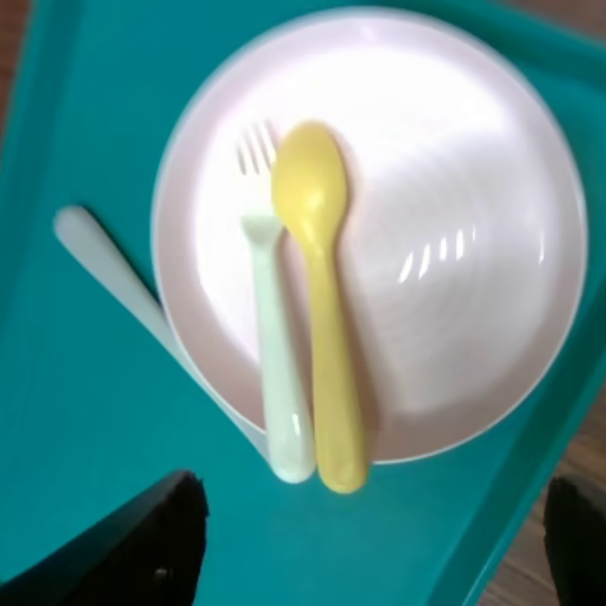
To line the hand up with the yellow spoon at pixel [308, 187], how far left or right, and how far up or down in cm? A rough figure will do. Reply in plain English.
The planar move that aligns the end effector with the yellow spoon is 3 centimeters to the left and 2 centimeters up.

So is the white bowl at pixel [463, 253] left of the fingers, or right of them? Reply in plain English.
To reach the white bowl, the hand has to go right.

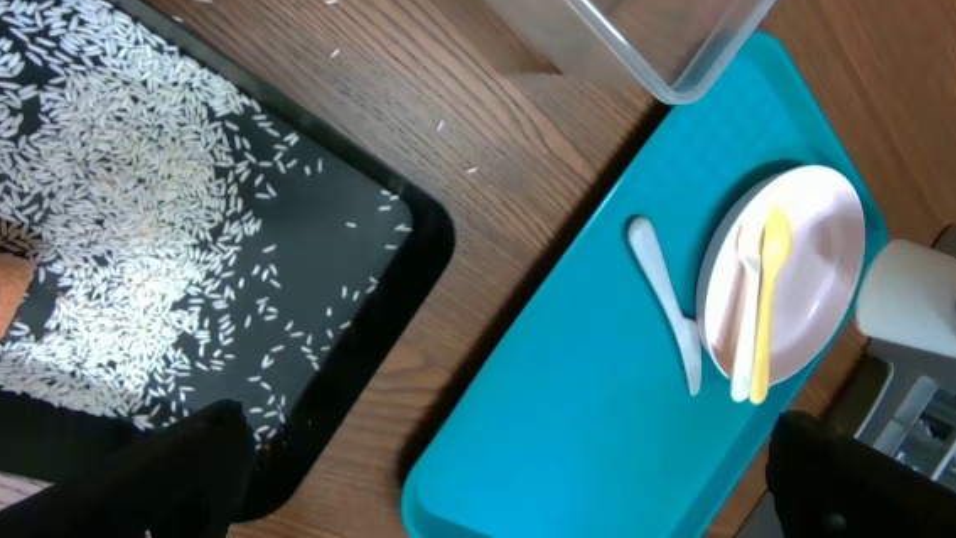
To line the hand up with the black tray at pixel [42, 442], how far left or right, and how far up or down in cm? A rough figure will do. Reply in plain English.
The planar move that aligns the end effector with the black tray is 20 centimeters to the left and 11 centimeters down.

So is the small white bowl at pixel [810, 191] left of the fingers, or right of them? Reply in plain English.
To reach the small white bowl, the hand has to go right.

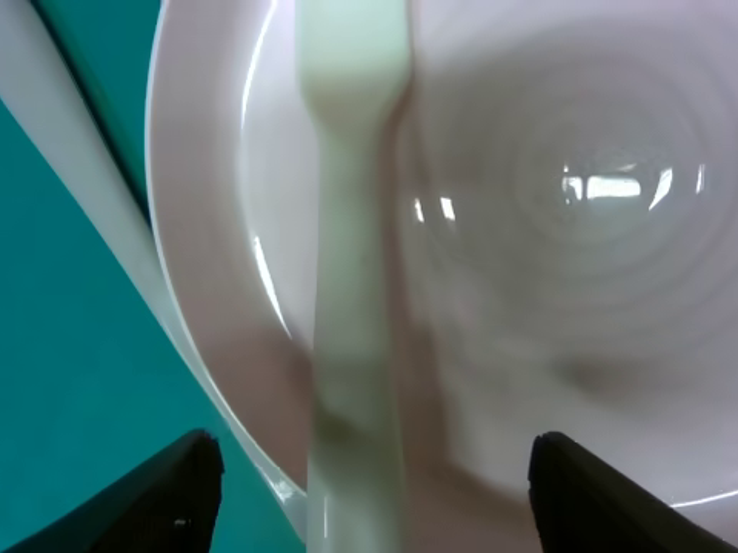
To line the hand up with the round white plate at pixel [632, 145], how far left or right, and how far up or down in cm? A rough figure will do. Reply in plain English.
The planar move that aligns the end effector with the round white plate is 5 centimeters to the right and 5 centimeters up.

